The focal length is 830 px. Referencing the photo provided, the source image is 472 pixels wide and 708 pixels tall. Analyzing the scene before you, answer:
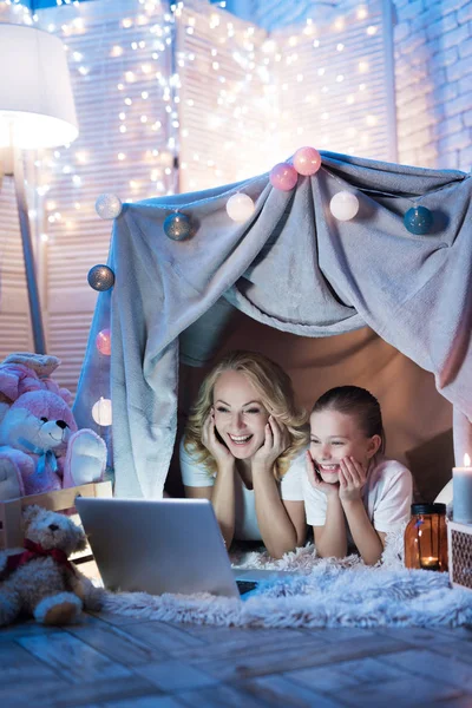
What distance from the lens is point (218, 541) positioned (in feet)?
5.07

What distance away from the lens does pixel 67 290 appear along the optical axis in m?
3.73

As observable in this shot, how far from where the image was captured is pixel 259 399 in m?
2.08

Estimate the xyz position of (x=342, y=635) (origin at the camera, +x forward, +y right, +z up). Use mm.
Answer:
(1408, 181, -478)

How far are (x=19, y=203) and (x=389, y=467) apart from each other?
2.00m

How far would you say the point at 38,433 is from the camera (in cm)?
197

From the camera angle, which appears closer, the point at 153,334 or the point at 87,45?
the point at 153,334

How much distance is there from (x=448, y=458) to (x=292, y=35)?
9.06 feet

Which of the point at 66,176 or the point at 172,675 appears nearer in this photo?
the point at 172,675

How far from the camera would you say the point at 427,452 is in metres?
2.28

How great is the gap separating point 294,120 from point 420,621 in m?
3.24

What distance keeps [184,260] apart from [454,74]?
2.26 metres

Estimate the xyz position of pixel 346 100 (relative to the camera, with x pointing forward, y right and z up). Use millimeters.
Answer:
(4078, 542, 1244)

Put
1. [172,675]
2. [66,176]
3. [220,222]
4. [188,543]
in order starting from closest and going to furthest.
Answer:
1. [172,675]
2. [188,543]
3. [220,222]
4. [66,176]

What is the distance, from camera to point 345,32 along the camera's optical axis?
4094 mm

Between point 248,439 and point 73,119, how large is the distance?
1609mm

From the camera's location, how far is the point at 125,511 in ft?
5.40

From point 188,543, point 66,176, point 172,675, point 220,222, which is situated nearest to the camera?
point 172,675

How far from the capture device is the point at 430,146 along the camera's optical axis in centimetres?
385

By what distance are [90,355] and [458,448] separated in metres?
0.98

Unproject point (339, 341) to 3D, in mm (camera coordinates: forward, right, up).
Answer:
(2404, 299, 36)

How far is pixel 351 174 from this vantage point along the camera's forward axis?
188cm

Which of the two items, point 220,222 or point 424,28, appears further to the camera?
point 424,28
